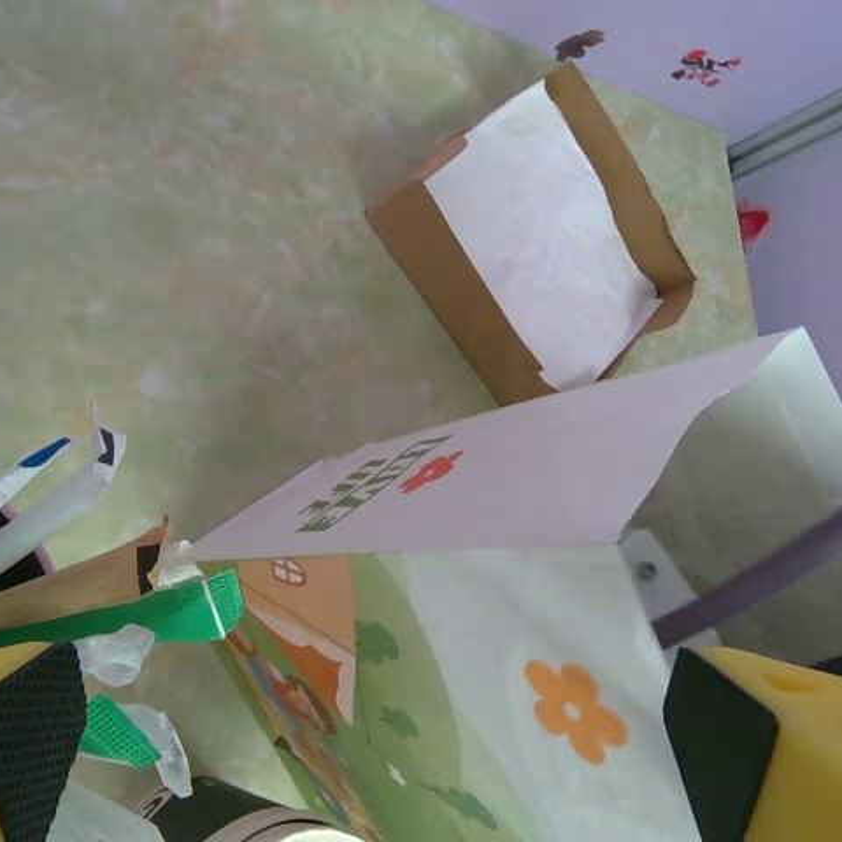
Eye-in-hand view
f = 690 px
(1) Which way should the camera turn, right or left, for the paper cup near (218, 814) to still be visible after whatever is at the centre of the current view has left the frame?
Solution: left
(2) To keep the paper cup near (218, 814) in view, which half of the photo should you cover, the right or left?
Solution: right
